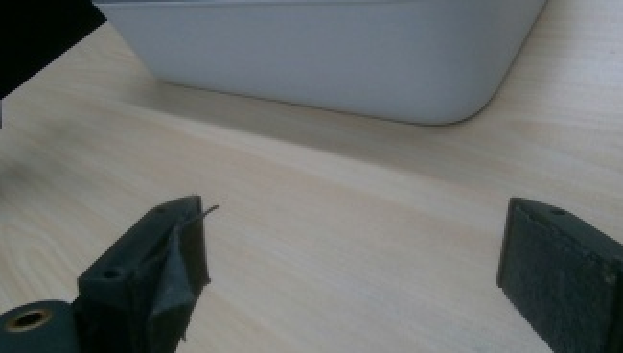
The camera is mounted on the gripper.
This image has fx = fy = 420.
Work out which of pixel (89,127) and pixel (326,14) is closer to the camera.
pixel (326,14)

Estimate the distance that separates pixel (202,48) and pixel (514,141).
202 mm

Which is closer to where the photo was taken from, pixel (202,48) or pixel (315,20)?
pixel (315,20)

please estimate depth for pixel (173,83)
352 mm

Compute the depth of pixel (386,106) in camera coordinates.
229 mm

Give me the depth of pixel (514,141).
203 mm

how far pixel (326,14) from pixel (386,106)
60 mm

